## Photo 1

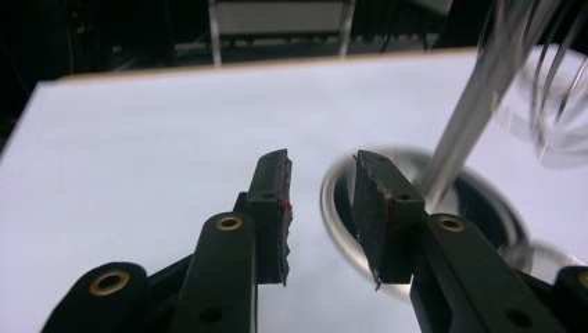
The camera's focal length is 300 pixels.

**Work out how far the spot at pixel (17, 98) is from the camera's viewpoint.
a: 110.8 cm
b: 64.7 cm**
a

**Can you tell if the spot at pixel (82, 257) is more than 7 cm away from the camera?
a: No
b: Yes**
b

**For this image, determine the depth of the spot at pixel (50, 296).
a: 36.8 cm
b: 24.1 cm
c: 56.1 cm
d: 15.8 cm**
d

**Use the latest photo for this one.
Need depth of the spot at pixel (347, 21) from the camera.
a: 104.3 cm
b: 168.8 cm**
b

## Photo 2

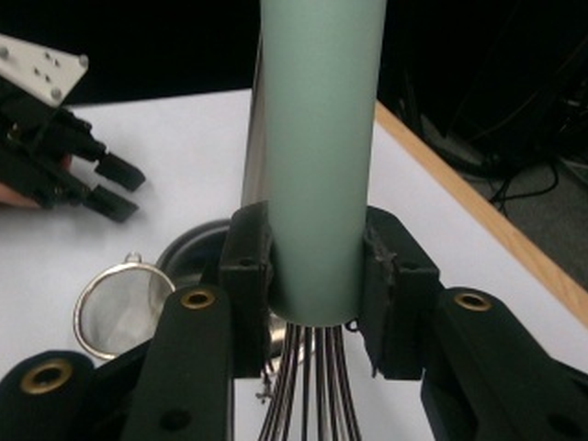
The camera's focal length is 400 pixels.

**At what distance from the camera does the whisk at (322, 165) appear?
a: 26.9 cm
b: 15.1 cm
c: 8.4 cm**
c

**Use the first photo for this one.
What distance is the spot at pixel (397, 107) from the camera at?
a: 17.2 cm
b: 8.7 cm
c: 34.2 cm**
c

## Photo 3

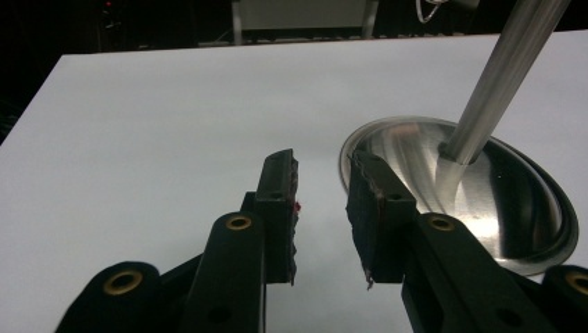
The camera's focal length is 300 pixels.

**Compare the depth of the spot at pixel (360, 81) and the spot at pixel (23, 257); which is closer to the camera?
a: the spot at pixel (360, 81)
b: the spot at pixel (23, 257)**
b

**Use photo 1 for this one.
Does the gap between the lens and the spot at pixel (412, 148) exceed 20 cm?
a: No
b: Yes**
b

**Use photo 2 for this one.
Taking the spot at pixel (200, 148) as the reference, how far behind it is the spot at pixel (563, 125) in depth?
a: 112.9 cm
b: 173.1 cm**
a

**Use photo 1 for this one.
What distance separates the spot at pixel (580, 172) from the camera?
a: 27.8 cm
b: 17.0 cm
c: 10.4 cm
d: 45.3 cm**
a

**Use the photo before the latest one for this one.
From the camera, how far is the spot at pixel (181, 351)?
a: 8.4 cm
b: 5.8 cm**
b

